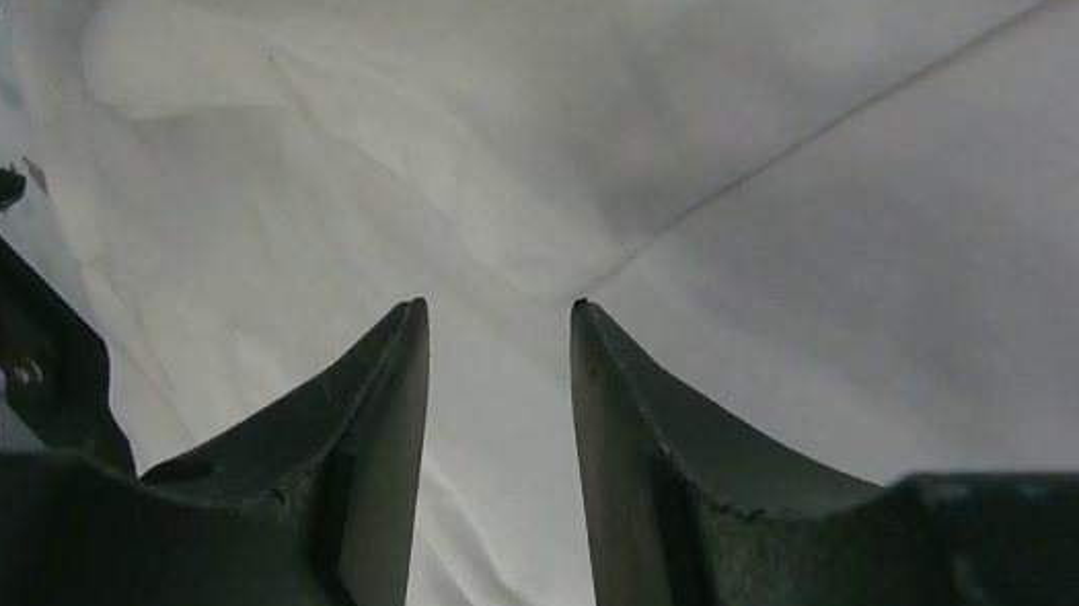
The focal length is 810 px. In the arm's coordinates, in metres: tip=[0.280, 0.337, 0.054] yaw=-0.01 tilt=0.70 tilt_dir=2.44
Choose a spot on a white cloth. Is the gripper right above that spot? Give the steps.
White cloth: pixel (451, 9)
Spot straight below the gripper: (599, 236)
Gap right in the image ≈ -0.037 m
Gap up in the image ≈ 0.046 m
Image right, in the arm's axes = (cos(yaw), sin(yaw)) = (cos(-0.01), sin(-0.01)) = (1.000, -0.010)
Image up, in the arm's axes = (-sin(yaw), cos(yaw)) = (0.010, 1.000)
Move = gap right × image right + gap up × image up = -0.037 × (1.000, -0.010) + 0.046 × (0.010, 1.000) = (-0.037, 0.046) m
New position = tip + move = (0.280, 0.337) + (-0.037, 0.046) = (0.243, 0.383) m
Distance to move = √((-0.037)² + 0.046²) = 0.059 m
Lined up (within 0.02 m)? 0.059 ≥ 0.02, so no
